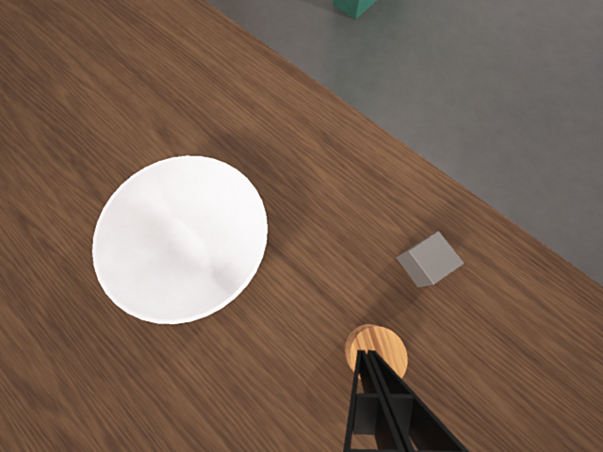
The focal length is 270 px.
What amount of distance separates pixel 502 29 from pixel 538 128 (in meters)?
0.587

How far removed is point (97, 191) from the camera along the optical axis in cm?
29.1

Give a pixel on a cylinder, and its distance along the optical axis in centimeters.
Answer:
[378, 343], 22.2 centimeters

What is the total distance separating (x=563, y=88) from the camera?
1.278m

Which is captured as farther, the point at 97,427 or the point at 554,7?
the point at 554,7

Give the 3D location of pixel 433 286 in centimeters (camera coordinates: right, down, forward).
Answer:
(12.7, 5.8, 26.2)

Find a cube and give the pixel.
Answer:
[430,260]

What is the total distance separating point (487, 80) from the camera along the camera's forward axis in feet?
4.239

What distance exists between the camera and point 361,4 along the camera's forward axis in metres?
1.348

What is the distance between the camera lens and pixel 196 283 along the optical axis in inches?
10.16

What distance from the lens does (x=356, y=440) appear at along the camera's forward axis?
0.743ft

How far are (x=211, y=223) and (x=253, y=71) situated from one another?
201mm

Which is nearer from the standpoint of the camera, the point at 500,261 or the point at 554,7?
the point at 500,261

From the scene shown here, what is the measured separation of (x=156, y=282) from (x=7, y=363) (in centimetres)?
14.7

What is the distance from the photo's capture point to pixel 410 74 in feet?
4.272

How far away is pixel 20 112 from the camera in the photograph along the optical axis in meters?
0.319

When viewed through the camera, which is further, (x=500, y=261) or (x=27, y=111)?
(x=27, y=111)

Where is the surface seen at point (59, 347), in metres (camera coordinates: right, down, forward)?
(-0.219, 0.110, 0.247)

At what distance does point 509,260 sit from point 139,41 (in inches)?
19.67

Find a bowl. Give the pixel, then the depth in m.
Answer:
[179, 239], 0.271 m
